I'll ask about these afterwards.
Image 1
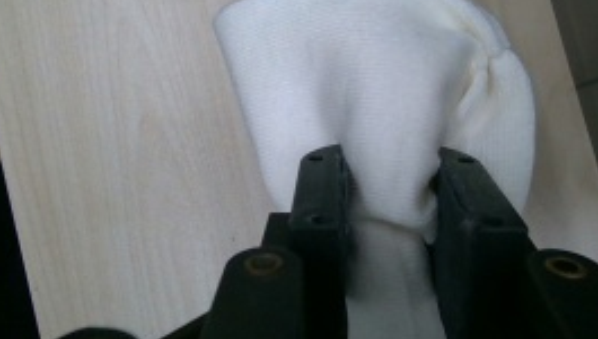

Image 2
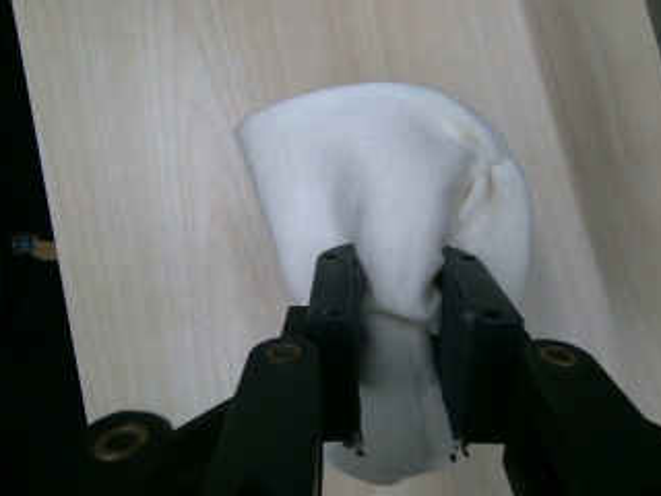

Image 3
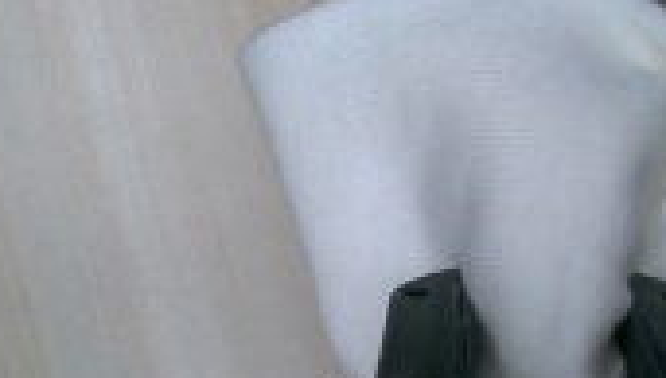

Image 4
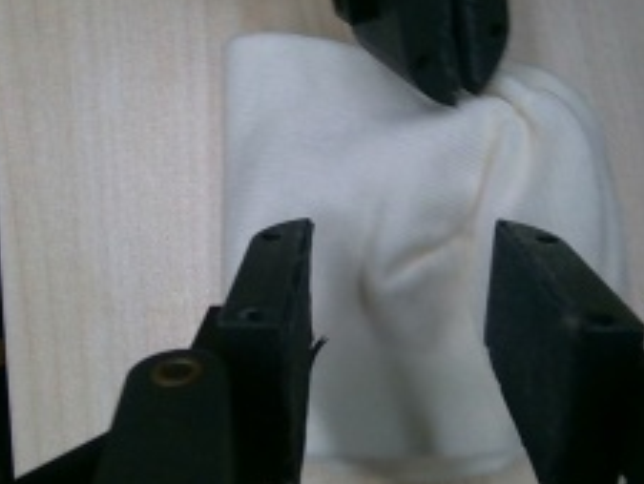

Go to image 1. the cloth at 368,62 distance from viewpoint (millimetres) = 84
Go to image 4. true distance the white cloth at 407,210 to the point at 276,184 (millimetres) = 25
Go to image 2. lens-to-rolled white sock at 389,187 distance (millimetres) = 84
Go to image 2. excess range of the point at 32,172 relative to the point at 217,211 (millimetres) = 97
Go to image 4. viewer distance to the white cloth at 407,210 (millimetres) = 103
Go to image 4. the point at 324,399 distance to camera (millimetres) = 106
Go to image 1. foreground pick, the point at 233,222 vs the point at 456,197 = point at 456,197
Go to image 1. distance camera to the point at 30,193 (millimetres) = 228
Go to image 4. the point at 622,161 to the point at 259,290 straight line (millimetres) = 105
